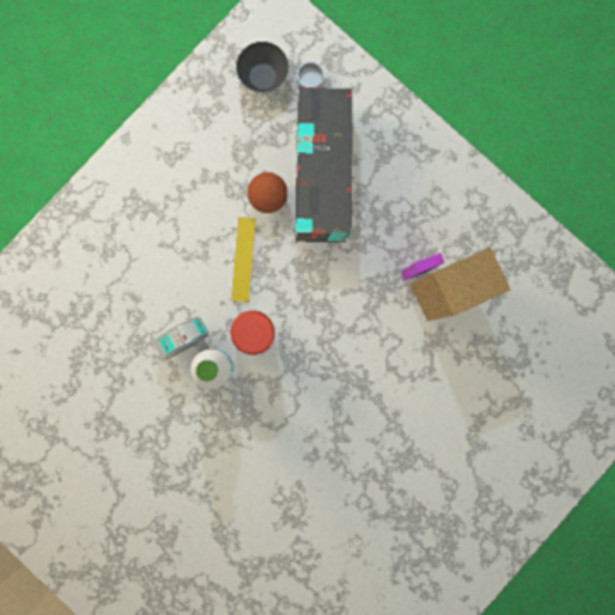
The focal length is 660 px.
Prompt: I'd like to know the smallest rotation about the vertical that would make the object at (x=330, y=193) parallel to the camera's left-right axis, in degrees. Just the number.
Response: 89

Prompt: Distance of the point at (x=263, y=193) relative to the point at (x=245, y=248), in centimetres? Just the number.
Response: 10

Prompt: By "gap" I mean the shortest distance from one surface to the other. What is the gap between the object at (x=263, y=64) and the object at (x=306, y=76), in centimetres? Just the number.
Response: 2

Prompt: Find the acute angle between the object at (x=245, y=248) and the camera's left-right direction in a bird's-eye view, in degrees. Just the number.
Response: 86

